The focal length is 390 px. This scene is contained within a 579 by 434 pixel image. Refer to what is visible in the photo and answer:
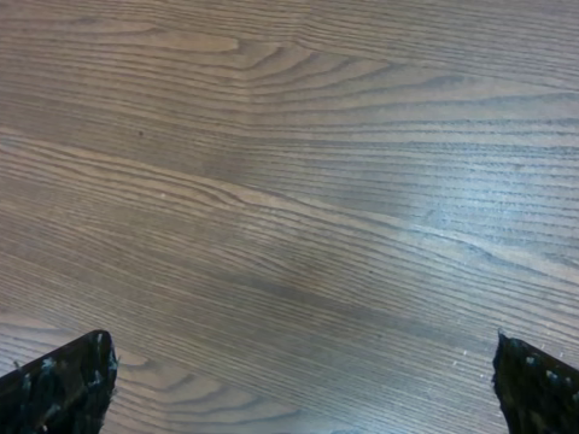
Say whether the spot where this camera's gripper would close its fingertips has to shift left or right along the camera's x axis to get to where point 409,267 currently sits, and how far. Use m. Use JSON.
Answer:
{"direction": "right", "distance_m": 0.087}

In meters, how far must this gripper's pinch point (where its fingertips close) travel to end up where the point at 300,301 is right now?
0.220

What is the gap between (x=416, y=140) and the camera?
299 mm

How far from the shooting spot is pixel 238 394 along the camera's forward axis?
1.051 feet

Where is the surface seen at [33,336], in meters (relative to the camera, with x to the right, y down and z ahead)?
(-0.235, 0.110, 0.370)

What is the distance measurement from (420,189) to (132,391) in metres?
0.295

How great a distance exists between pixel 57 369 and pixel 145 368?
294 mm

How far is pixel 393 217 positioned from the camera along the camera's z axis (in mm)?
299

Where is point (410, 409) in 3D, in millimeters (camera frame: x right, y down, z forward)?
(91, 144, 287)

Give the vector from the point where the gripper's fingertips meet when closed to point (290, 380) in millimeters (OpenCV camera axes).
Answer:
(-3, 96, 216)

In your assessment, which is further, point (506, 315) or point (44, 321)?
point (44, 321)

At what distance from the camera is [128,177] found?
0.357 metres

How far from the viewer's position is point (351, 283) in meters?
0.304

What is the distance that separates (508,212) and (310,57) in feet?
0.651

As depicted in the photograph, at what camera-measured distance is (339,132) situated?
31.4cm

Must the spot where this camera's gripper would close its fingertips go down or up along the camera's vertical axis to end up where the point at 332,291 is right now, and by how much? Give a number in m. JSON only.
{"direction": "down", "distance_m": 0.024}

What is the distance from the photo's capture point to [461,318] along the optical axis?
28.3cm

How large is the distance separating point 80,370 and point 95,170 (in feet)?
1.050

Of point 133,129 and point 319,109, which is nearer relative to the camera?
point 319,109

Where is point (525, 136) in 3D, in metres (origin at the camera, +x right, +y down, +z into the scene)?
(0.175, -0.060, 0.280)

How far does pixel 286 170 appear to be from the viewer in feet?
1.057

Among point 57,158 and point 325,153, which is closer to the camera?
point 325,153

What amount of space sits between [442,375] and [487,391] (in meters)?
0.033

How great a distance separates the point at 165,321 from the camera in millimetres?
340

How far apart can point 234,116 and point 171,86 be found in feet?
0.220
